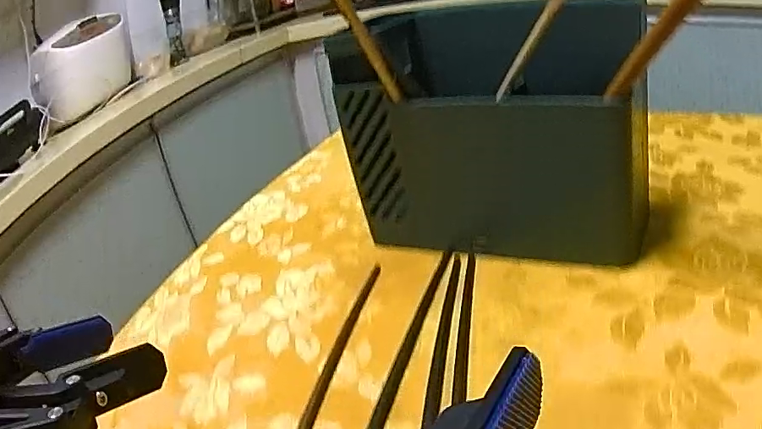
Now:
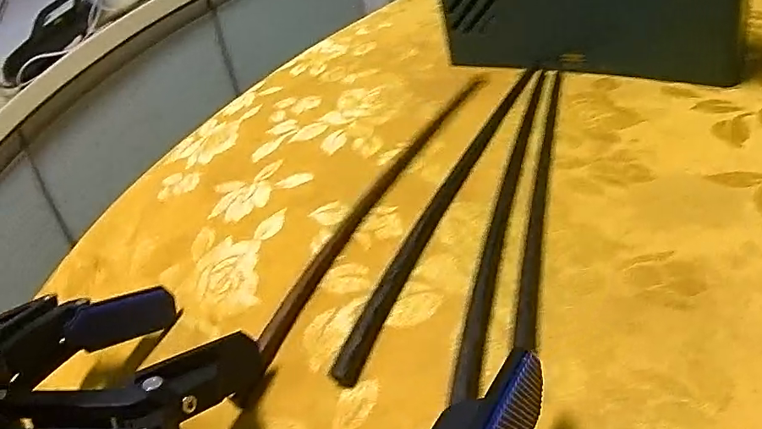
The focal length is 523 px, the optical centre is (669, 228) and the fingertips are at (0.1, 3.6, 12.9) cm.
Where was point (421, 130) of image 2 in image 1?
[352, 333]
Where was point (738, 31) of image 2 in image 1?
[634, 207]
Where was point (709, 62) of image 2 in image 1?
[607, 245]
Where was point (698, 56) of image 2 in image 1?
[597, 240]
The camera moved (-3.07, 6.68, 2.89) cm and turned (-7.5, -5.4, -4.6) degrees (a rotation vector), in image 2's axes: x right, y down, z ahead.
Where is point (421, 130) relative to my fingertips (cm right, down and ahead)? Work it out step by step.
Match in image 1: (352, 333)
Lens distortion: too large to triangulate
Estimated depth ≈ 26.5 cm
Right of the camera ≈ -13.9 cm
Down from the camera ≈ -5.5 cm
Offset = (right, down, depth) − fingertips = (-13.9, -5.5, 26.5) − (0.1, 3.6, 12.9) = (-14.0, -9.1, 13.6) cm
If I closed now, would that point be between the fingertips? no
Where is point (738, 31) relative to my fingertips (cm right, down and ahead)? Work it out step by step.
Match in image 1: (634, 207)
Lens distortion: too large to triangulate
Estimated depth ≈ 29.5 cm
Right of the camera ≈ 4.1 cm
Down from the camera ≈ -11.8 cm
Offset = (right, down, depth) − fingertips = (4.1, -11.8, 29.5) − (0.1, 3.6, 12.9) = (4.0, -15.4, 16.6) cm
If I closed now, would that point be between the fingertips? no
